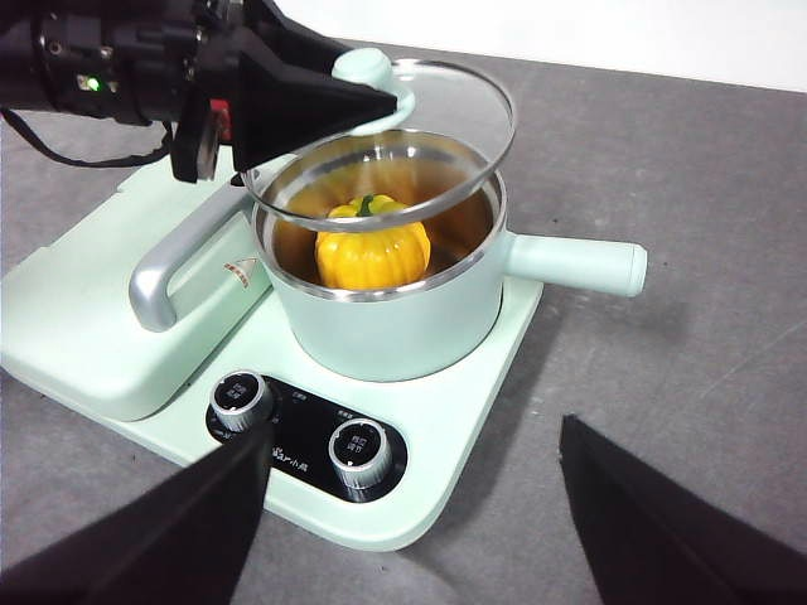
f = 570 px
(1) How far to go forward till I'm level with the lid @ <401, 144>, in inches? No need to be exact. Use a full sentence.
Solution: The forward offset of the lid @ <401, 144> from the gripper's fingertips along the gripper's pointing direction is 12in.
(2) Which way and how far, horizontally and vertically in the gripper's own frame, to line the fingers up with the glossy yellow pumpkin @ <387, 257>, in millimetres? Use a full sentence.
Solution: In the tool frame, pointing the fingers straight at the glossy yellow pumpkin @ <387, 257> calls for a shift of 18mm to the left and 38mm down.
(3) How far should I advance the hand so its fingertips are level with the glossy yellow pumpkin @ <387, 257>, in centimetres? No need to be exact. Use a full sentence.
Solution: Along the gripper's pointing direction, the glossy yellow pumpkin @ <387, 257> lies ahead of the fingertips by 26cm.
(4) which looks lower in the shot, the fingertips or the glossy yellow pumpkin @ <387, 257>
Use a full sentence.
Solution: The fingertips are lower in the shot.
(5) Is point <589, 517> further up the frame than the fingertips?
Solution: No.
